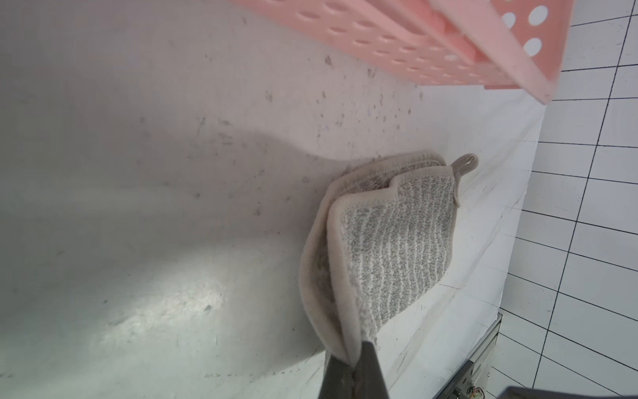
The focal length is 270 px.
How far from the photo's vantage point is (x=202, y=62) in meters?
0.098

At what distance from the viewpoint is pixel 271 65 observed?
11.5 centimetres

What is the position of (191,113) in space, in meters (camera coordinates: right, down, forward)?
(-0.045, -0.029, 0.099)

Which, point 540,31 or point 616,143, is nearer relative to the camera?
point 540,31

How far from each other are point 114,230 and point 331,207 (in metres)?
0.090

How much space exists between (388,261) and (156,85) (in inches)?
6.28

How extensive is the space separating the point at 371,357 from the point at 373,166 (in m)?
0.115

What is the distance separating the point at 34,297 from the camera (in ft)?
0.274

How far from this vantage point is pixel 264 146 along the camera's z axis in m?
0.121

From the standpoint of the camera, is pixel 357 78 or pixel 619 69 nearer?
pixel 357 78

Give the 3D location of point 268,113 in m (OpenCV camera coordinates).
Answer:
(-0.021, -0.035, 0.118)

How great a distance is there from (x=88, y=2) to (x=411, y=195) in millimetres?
180

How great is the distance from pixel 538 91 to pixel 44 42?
179mm

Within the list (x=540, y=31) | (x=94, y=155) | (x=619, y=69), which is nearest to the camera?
(x=94, y=155)

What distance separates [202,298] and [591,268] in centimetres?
67.4

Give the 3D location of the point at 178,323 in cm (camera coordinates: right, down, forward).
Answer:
(-5.6, 4.7, 11.2)

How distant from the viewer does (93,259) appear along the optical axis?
90 millimetres

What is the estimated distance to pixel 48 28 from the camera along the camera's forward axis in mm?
75

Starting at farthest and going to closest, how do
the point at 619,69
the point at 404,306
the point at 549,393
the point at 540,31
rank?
1. the point at 619,69
2. the point at 404,306
3. the point at 540,31
4. the point at 549,393

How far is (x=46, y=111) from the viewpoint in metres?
0.077

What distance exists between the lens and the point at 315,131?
13.7cm

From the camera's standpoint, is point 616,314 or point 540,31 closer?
point 540,31

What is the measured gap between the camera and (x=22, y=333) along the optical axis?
83 millimetres
